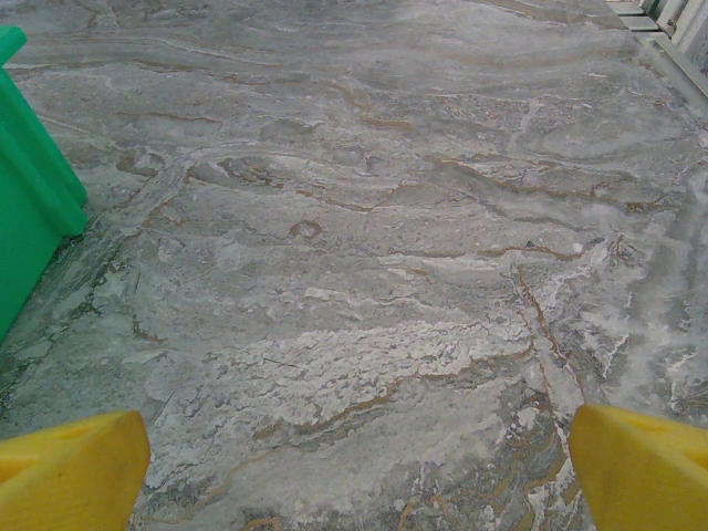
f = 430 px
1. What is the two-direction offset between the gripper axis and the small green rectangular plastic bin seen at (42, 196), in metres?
The in-plane displacement from the gripper axis to the small green rectangular plastic bin seen at (42, 196) amounts to 0.127 m left and 0.024 m up.
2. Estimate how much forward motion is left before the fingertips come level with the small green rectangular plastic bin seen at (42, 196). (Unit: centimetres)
To be level with the small green rectangular plastic bin seen at (42, 196), the gripper must still advance 9.9 cm.
